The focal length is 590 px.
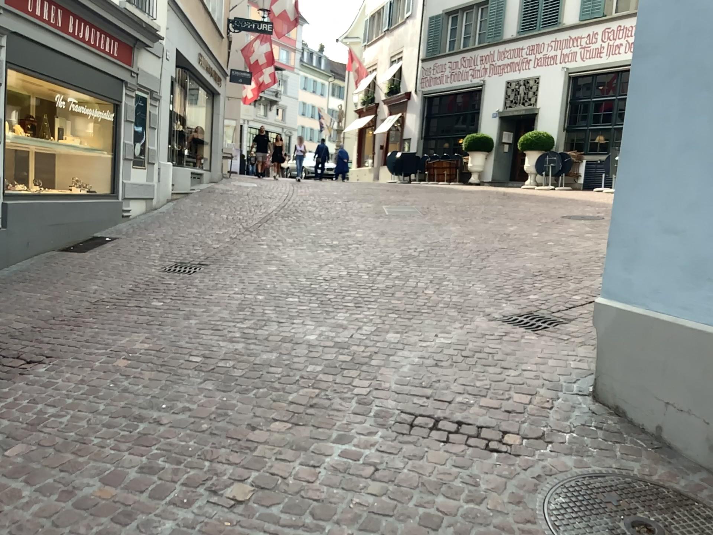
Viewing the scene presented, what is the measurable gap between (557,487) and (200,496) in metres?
1.41

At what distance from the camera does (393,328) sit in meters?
4.33

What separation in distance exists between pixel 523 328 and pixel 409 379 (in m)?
1.38

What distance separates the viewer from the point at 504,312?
4.81m

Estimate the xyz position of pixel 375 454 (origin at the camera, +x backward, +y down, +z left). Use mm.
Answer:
(-2584, 811, -110)

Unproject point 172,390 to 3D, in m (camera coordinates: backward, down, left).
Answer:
(-3.26, 0.67, 0.98)

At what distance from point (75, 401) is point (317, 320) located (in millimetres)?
1882

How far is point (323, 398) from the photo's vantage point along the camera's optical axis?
3.13m

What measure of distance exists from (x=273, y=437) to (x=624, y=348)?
1788 millimetres

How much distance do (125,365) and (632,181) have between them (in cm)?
306

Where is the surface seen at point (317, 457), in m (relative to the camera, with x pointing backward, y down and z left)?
(-2.56, 0.81, 0.14)

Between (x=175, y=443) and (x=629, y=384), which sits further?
(x=629, y=384)

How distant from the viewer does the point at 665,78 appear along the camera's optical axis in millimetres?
2824

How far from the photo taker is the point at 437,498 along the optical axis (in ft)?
7.46

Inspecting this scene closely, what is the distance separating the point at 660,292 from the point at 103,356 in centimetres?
325

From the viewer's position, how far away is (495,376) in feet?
11.3

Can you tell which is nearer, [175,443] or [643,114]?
[175,443]

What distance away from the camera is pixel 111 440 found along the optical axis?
8.88 ft

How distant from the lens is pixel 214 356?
3.77m

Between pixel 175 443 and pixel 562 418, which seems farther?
pixel 562 418

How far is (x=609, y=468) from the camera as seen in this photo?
8.30 feet
